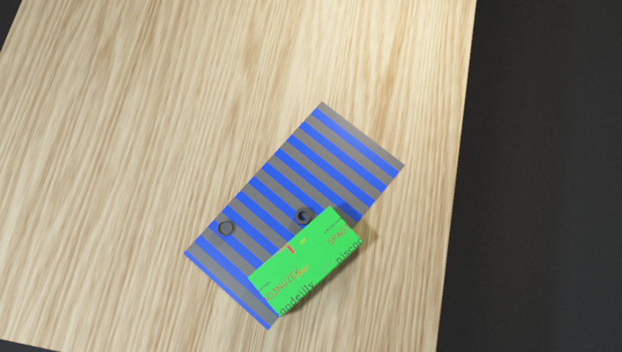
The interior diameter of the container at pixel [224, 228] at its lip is 1.1 inches.
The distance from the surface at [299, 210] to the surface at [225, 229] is 6.3 inches.
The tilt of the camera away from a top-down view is 16°.
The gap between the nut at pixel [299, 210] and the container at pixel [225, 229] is 5.1 inches.
